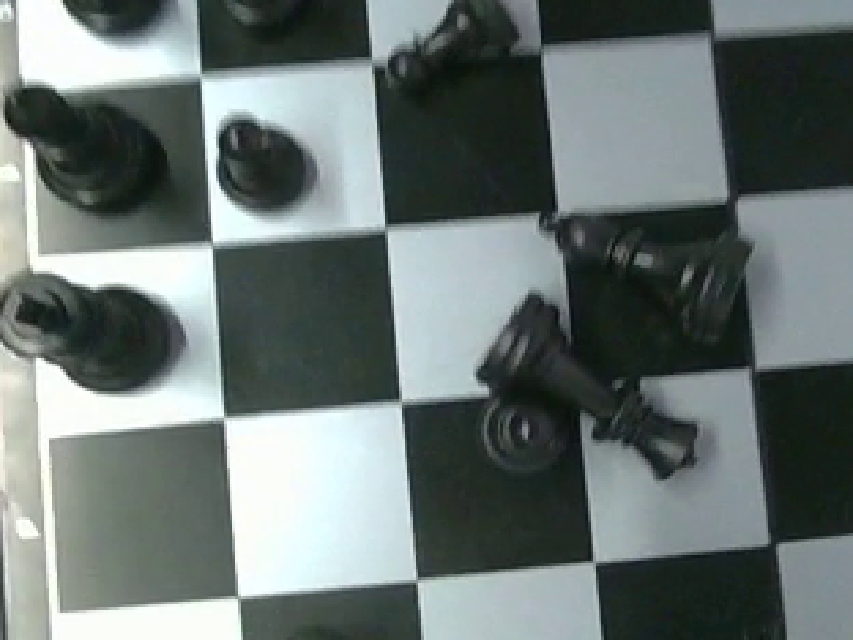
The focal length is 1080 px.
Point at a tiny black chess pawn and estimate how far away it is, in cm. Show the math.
Position in the image: (531, 356)
Endpoints: (503, 332), (670, 473)
Size in pixels = √((670 - 503)² + (473 - 332)²) = 219 px
Real size ≈ 3.9 cm
Distance from the camera = focal length · real size / size in pixels = 1080 · 3.9 / 219 = 19.2 cm
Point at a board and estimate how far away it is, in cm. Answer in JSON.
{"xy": [816, 1], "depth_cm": 20.2}
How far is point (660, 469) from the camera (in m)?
0.188
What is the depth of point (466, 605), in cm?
18.9
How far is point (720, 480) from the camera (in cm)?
19.2
